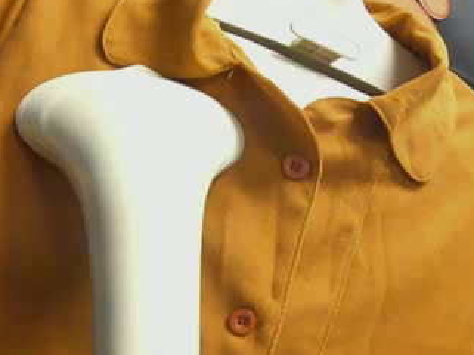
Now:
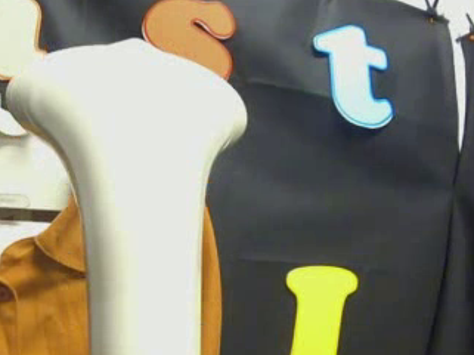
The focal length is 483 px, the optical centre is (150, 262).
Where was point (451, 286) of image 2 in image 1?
out of view
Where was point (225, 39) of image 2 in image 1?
[434, 20]
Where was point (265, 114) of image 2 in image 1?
hidden
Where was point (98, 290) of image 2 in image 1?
moved
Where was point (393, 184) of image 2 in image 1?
out of view
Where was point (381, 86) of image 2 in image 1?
out of view
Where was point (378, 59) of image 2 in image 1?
out of view
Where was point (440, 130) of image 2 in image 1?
out of view
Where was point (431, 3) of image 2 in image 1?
out of view
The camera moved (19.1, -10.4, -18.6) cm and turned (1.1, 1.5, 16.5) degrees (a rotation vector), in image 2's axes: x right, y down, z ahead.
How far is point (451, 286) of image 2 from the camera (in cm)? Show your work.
Match in image 1: out of view, so can't triangulate
Depth ≈ 95.2 cm
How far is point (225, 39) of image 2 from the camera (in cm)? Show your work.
Match in image 1: (434, 20)
Lens distortion: too large to triangulate
Depth ≈ 88.0 cm
